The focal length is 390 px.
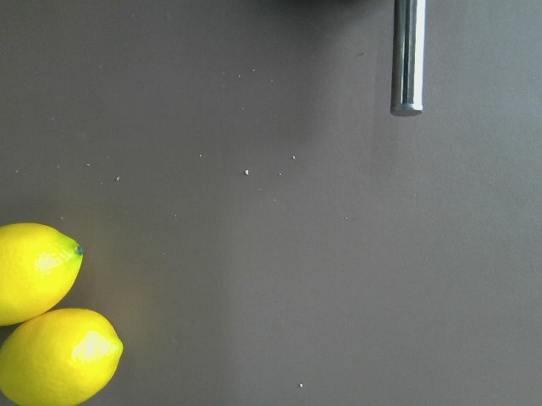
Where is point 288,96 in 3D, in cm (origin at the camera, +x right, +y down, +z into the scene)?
(1.2, -8.0, 29.5)

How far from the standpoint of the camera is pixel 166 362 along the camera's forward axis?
0.32 metres

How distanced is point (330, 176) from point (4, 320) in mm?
248

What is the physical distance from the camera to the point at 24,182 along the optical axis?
0.990 ft

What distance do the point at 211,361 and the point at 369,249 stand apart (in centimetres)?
15.6

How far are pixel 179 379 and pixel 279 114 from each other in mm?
227

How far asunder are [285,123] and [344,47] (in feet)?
0.23

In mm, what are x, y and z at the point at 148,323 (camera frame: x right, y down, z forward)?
(-99, 98, 314)

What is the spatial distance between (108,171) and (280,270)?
0.15 metres

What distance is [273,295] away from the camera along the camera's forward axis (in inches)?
12.26

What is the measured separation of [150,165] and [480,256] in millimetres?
267

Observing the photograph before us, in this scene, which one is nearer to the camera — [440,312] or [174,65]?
[174,65]

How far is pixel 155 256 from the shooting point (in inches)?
12.14

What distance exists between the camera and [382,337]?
1.033 ft

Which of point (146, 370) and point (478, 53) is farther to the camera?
point (146, 370)

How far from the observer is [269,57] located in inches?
11.50

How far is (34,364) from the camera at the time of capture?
251mm

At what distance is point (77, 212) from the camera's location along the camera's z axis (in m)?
0.30

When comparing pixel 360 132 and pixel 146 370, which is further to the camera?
pixel 146 370

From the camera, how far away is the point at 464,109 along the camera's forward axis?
296 millimetres

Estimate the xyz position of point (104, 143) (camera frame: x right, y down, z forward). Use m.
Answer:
(-0.128, -0.045, 0.299)
